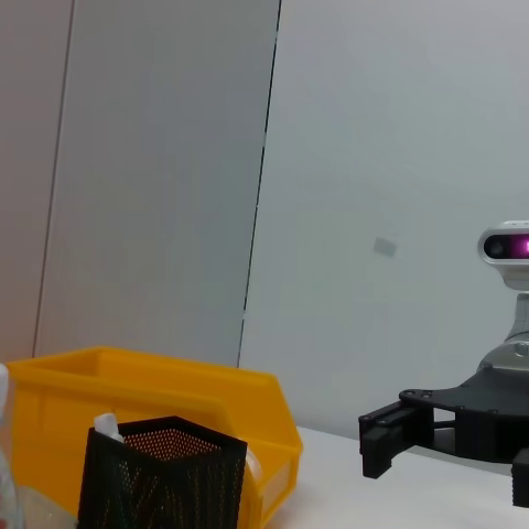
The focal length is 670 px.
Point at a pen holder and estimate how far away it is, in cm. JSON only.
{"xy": [164, 473], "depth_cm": 37.1}
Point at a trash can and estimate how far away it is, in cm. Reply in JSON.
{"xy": [142, 390], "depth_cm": 50.0}
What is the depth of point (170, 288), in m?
0.812
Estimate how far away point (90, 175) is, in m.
0.663
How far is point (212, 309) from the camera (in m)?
0.908
